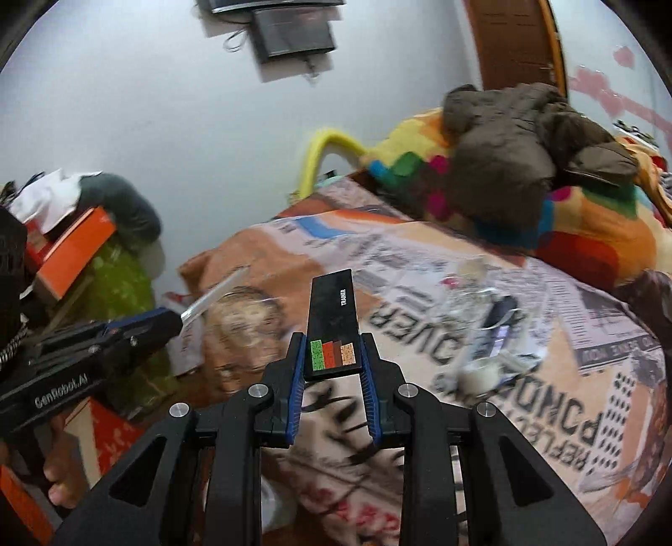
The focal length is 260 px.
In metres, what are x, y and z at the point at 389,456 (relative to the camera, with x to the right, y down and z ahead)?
(0.058, 0.168, 0.197)

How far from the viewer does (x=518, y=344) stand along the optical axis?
23.0 cm

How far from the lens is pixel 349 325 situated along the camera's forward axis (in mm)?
118

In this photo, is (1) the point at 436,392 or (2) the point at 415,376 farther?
(2) the point at 415,376

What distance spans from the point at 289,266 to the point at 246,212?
87.6 cm

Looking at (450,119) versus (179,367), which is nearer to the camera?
(450,119)

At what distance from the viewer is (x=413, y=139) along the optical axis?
24.98 inches

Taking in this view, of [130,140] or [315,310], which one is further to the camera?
[130,140]

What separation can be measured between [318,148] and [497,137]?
102.4 cm

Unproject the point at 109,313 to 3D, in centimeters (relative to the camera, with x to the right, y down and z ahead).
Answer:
(-60.7, 9.7, 52.2)

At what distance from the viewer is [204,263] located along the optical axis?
0.45 m

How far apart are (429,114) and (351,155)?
0.75 meters

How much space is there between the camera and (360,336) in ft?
0.37

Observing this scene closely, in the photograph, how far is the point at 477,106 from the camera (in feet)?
1.27

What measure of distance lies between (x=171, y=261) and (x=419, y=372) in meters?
1.15

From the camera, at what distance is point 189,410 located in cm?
6.3

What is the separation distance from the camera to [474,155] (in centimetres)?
32.2

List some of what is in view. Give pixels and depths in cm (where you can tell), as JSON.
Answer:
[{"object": "brown jacket", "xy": [504, 150], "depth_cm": 28.1}, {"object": "colourful blanket", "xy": [588, 226]}, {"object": "printed bedspread", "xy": [420, 268], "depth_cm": 36.9}]
